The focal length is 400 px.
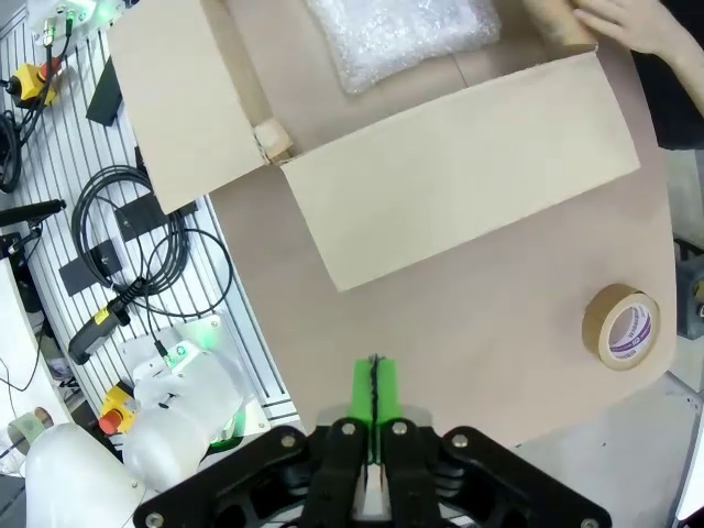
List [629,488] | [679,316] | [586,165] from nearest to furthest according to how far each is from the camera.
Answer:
[586,165] < [679,316] < [629,488]

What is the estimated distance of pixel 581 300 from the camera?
1.521ft

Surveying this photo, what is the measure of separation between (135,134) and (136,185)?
286 millimetres

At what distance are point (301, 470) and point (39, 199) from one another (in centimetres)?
80.7

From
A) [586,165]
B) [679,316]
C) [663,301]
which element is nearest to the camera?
[586,165]

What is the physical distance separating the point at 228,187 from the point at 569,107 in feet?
1.249

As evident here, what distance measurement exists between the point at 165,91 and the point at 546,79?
36.5 centimetres

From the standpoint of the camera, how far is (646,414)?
1.514 meters

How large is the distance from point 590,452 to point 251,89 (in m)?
2.071

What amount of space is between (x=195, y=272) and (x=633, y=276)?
2.218 feet

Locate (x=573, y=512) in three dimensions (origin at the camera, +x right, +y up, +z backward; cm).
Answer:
(5.3, -5.7, -7.1)

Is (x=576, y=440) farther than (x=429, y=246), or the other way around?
(x=576, y=440)

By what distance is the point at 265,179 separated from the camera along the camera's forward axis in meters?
0.438

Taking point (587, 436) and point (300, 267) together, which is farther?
point (587, 436)

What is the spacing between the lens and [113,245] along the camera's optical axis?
1.995ft

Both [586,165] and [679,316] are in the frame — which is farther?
[679,316]

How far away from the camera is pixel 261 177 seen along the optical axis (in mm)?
438

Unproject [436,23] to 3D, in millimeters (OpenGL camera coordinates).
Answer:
(84, 252, -333)

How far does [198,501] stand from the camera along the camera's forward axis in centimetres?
8.2

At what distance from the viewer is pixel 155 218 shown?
584mm

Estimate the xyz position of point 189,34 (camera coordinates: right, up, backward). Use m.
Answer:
(-0.156, 0.229, -0.304)

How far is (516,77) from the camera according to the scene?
12.25 inches

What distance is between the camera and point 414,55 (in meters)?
0.359
